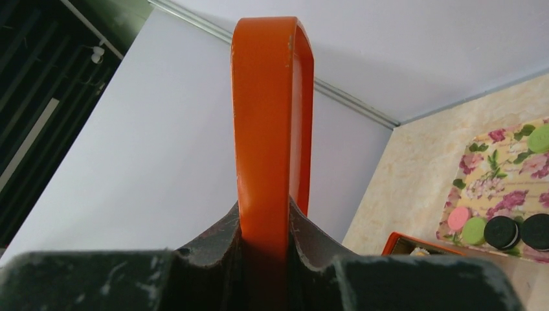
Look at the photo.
- Grasp planning: width of the green cookie seen at (473,228) in meters? Format: JSON
- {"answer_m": 0.031}
